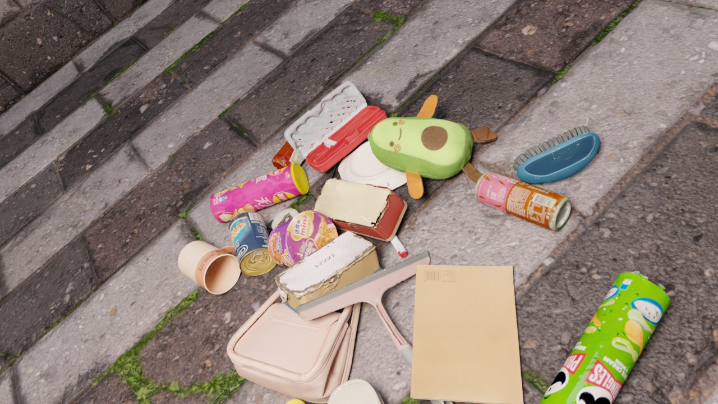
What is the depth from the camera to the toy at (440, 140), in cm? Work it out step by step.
Edges: (406, 182), (496, 135)
Actual size across the view ≈ 19.1 cm
Size in the image = √((496 − 406)² + (182 − 135)²) = 102 px
Focal length ≈ 510 px
Depth = focal length × actual size ÷ size in the image = 510 × 19.1 ÷ 102 = 95.5 cm
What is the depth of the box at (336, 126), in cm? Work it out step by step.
Edges: (275, 166), (362, 95)
Actual size across the view ≈ 24.6 cm
Size in the image = √((362 − 275)² + (166 − 95)²) = 112 px
Depth = focal length × actual size ÷ size in the image = 510 × 24.6 ÷ 112 = 112.0 cm
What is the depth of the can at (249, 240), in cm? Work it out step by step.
Edges: (243, 212), (261, 275)
Actual size across the view ≈ 12.8 cm
Size in the image = √((261 − 243)² + (275 − 212)²) = 66 px
Depth = focal length × actual size ÷ size in the image = 510 × 12.8 ÷ 66 = 98.9 cm
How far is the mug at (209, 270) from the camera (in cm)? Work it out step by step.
Edges: (184, 246), (235, 283)
Actual size across the view ≈ 12.9 cm
Size in the image = √((235 − 184)² + (283 − 246)²) = 63 px
Depth = focal length × actual size ÷ size in the image = 510 × 12.9 ÷ 63 = 104.4 cm
